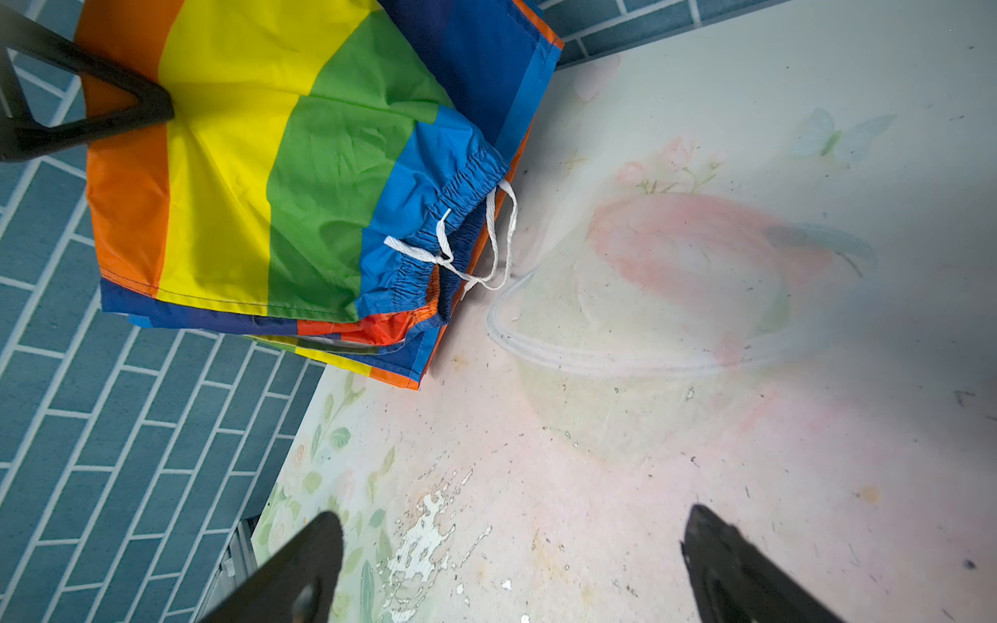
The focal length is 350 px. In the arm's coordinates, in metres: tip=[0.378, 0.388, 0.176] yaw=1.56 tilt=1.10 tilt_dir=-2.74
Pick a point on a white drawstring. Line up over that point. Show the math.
White drawstring: pixel (413, 252)
Where the gripper would land: (673, 521)
Offset right in the image ≈ -0.109 m
Offset up in the image ≈ 0.163 m
Image right, in the arm's axes = (cos(yaw), sin(yaw)) = (cos(1.56), sin(1.56)) = (0.011, 1.000)
Image up, in the arm's axes = (-sin(yaw), cos(yaw)) = (-1.000, 0.011)
Move = offset right · image right + offset up · image up = -0.109 · (0.011, 1.000) + 0.163 · (-1.000, 0.011) = (-0.164, -0.107) m
New position = tip + move = (0.378, 0.388) + (-0.164, -0.107) = (0.214, 0.281) m
Distance to move = √((-0.164)² + (-0.107)²) = 0.196 m
Lined up before the move (within 0.02 m)? 0.196 ≥ 0.02, so no
